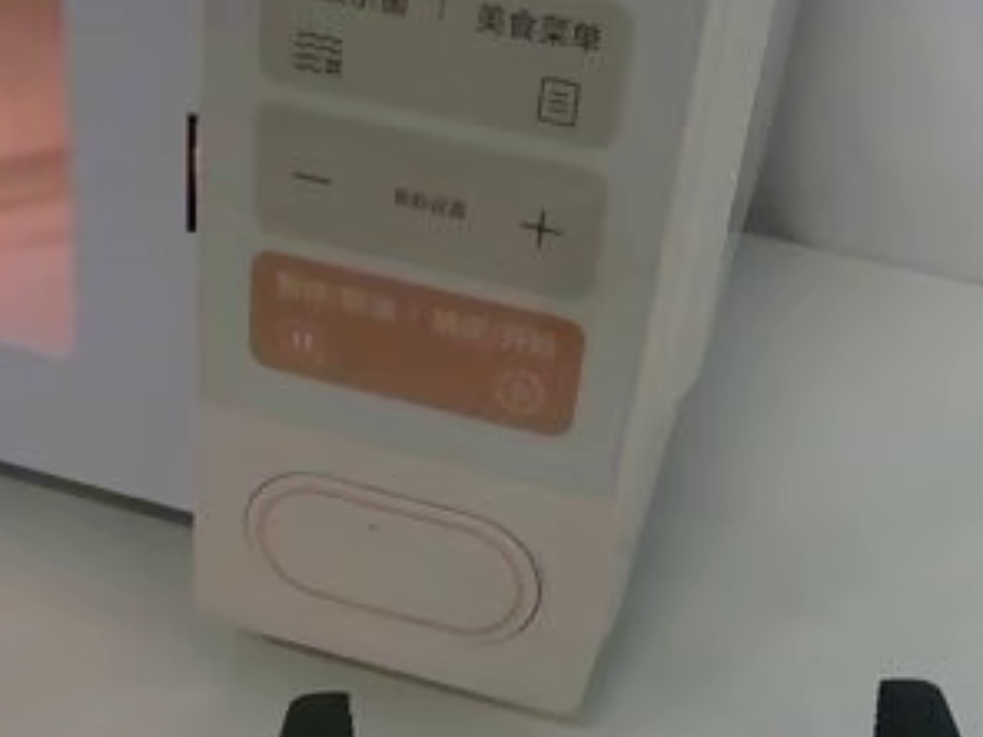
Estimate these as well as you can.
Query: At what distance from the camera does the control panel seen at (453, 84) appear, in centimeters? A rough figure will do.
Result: 20 cm.
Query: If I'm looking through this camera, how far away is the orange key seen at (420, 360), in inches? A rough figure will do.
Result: 9 in.
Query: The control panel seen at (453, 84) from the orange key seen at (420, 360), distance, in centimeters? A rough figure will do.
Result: 5 cm.
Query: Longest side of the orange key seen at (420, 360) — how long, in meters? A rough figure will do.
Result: 0.06 m.
